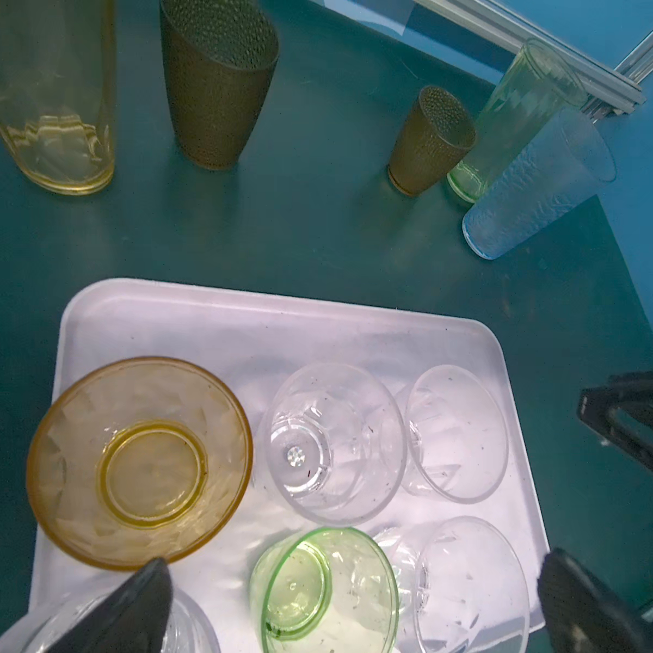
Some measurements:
Relative to the brown dimpled tumbler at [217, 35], is steering to the left a move toward or away from it? -> toward
Does dragging the brown dimpled tumbler rightward take it away from the middle of the image? -> no
